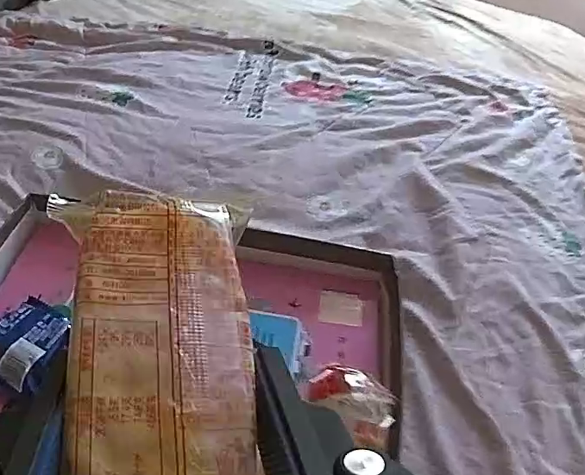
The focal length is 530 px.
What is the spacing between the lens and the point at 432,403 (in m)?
0.342

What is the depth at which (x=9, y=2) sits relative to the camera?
3.104 ft

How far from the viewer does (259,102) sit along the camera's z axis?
24.46 inches

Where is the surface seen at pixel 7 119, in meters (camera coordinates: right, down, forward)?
(-0.315, -0.135, 0.521)

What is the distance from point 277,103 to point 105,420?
56.9 cm

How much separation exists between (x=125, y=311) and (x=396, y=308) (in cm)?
28.8

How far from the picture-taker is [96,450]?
0.275 ft

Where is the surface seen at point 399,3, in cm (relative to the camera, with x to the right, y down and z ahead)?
(27.8, -54.8, 117.0)

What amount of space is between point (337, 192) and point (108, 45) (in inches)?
17.50

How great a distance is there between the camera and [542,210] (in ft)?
1.733

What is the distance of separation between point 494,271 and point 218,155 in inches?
11.12

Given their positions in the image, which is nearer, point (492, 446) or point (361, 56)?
point (492, 446)

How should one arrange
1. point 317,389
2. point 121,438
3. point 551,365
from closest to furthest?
point 121,438, point 317,389, point 551,365

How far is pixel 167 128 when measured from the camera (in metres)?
0.540

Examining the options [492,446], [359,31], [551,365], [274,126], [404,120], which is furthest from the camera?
[359,31]

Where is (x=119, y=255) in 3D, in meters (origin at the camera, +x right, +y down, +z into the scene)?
(-0.038, 0.004, 0.112)

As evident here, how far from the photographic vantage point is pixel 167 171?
1.585ft

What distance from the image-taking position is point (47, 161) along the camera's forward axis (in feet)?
1.541

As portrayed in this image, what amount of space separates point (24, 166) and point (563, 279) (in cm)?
52.8

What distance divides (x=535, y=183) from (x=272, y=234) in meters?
0.344

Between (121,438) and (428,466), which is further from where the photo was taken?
(428,466)

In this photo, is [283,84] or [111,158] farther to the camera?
[283,84]

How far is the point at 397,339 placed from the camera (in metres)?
0.350
